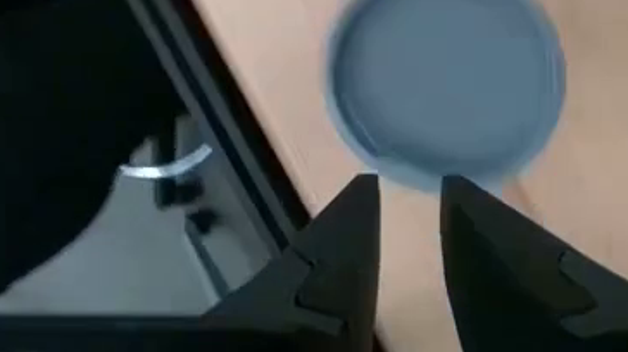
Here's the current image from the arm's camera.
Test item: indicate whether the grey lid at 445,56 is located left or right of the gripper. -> right
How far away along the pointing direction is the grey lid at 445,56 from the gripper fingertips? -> 0.052 meters
